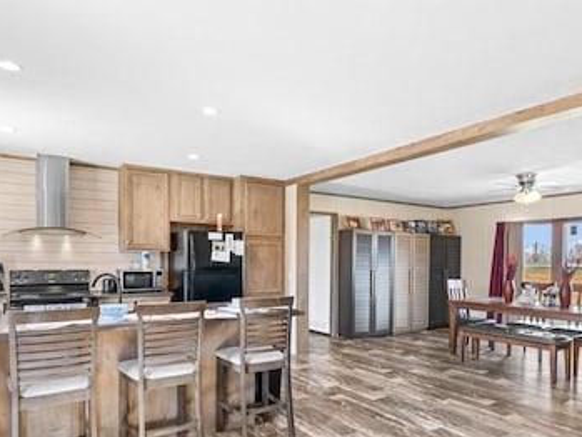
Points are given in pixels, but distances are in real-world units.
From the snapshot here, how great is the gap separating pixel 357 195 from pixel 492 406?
14.3 feet

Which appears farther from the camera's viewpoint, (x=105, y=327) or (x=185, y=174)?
(x=185, y=174)

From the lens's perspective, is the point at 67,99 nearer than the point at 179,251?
Yes

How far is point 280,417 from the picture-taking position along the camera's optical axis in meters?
3.41

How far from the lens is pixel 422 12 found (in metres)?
2.01

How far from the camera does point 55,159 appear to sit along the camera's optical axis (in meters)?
5.03

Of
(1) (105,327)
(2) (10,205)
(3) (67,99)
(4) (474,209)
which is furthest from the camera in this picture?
(4) (474,209)

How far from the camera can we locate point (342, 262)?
7.04 meters

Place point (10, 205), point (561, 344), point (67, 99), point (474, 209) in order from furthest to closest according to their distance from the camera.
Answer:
point (474, 209) → point (10, 205) → point (561, 344) → point (67, 99)

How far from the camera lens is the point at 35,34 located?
2.45 meters

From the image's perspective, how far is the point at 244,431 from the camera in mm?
2788

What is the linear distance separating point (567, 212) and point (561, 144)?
3081mm

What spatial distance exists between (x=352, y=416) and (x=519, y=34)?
113 inches

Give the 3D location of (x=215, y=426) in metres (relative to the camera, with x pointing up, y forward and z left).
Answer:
(-1.54, 3.20, 0.54)

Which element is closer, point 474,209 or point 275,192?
point 275,192

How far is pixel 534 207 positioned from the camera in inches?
268

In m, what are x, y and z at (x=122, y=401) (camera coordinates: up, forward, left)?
(-1.20, 2.92, 1.08)

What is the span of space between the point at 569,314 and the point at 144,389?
400cm

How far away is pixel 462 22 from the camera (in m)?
2.07

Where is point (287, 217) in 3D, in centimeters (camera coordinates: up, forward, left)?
(-2, 610, 1)

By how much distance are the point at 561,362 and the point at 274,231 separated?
4.16 m

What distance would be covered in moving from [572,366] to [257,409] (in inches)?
143

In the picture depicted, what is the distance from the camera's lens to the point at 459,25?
2.10 metres
